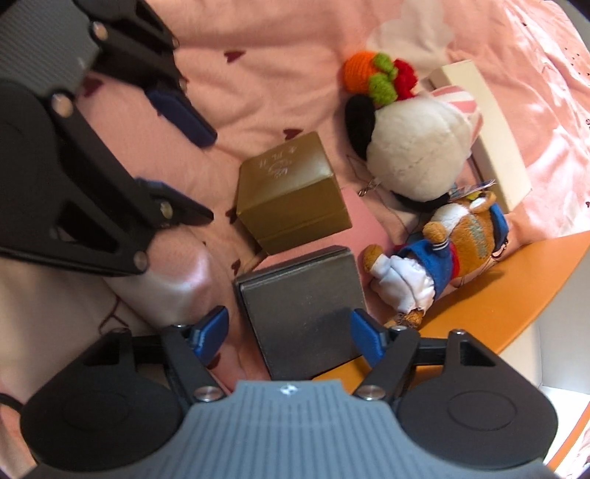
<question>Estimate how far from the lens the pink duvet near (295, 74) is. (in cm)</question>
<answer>Approximately 17 cm</answer>
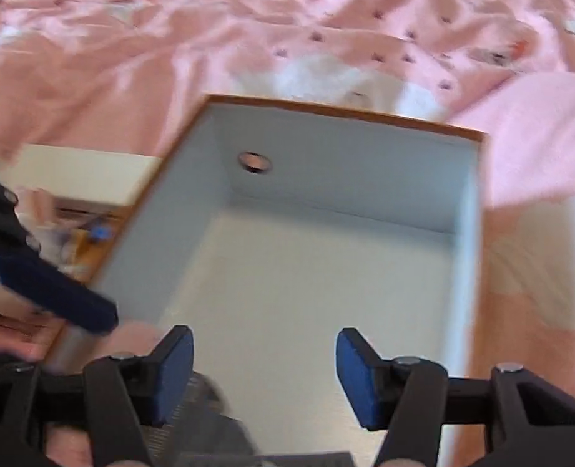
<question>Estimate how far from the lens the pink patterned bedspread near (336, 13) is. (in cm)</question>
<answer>Approximately 55 cm</answer>
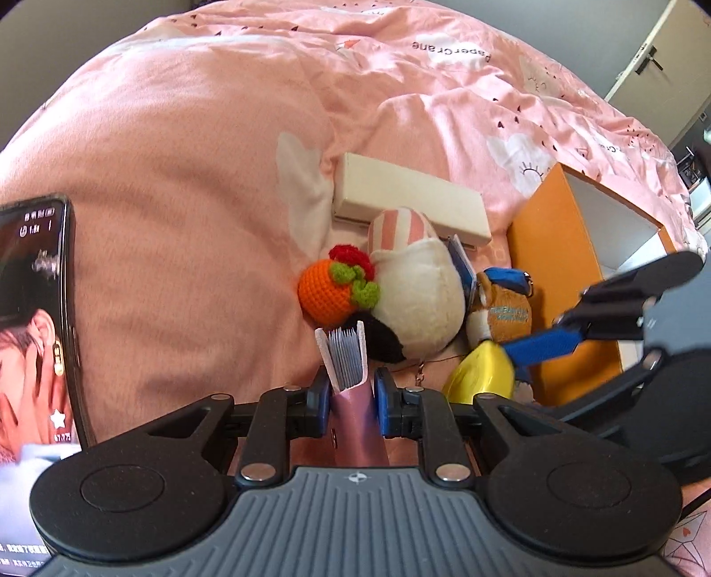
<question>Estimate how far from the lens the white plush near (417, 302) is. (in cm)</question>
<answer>Approximately 21 cm</answer>
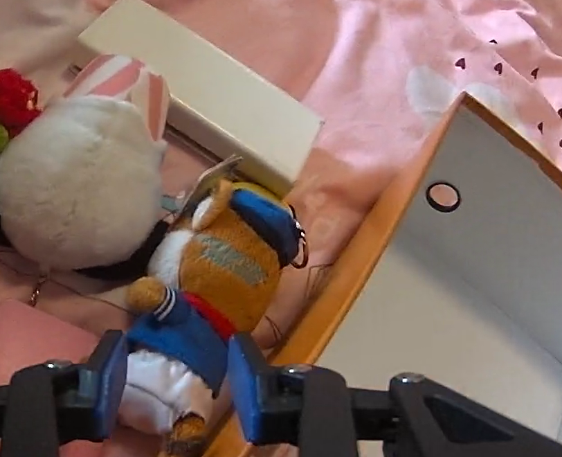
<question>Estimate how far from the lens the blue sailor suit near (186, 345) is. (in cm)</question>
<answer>Approximately 21 cm</answer>
